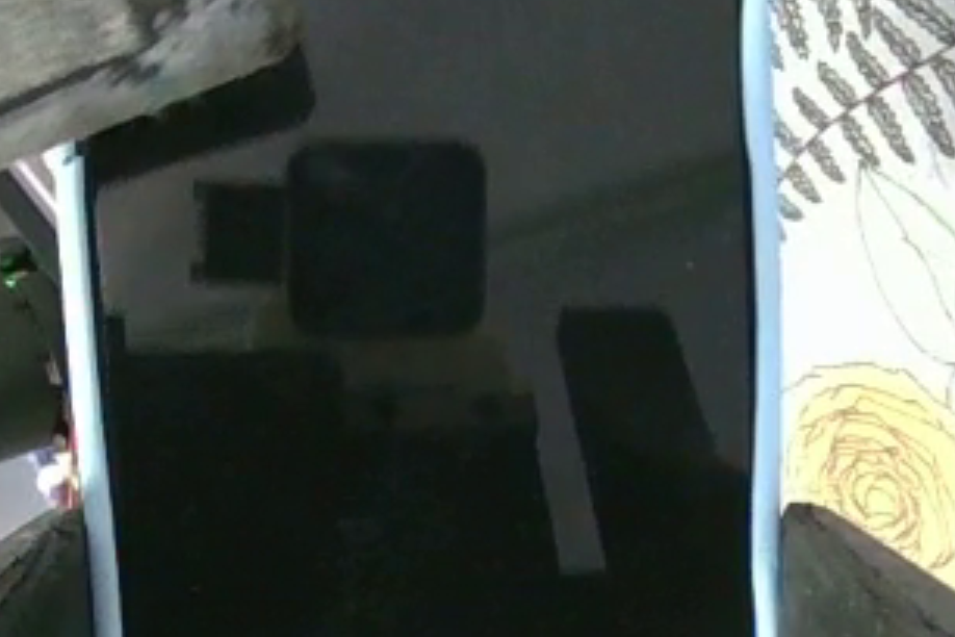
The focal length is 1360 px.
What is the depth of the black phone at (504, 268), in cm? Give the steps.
Real size ≈ 7.3 cm
Endpoints: (70, 283), (772, 259)
Size in the image = √((772 − 70)² + (283 − 259)²) = 702 px
Depth = focal length × real size / size in the image = 1360 × 7.3 / 702 = 14.1 cm
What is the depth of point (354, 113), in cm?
13.7
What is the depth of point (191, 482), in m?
0.14
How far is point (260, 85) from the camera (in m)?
0.14
